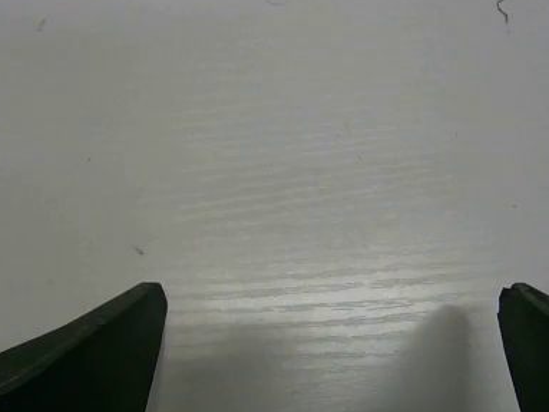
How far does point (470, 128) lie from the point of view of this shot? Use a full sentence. The distance between the lens and point (470, 128) is 18 centimeters.
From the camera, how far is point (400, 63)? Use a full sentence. Along the camera's viewing axis, point (400, 63) is 18 centimeters out.
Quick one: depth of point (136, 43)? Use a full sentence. Point (136, 43) has a depth from the camera of 18 centimeters.
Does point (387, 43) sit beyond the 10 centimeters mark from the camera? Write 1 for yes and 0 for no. 1
